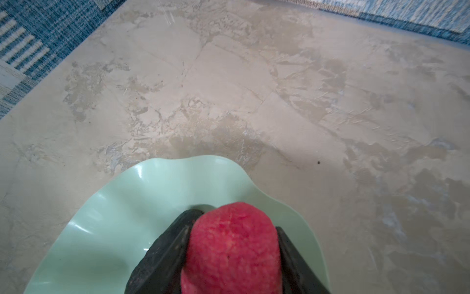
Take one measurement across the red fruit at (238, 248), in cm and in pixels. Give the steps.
Real size ~ 4.2 cm
Edges: (187, 248), (278, 248)
Size in pixels = 278 - 187 = 91 px
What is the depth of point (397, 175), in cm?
17.6
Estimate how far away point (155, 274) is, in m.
0.062
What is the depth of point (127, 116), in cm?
25.5
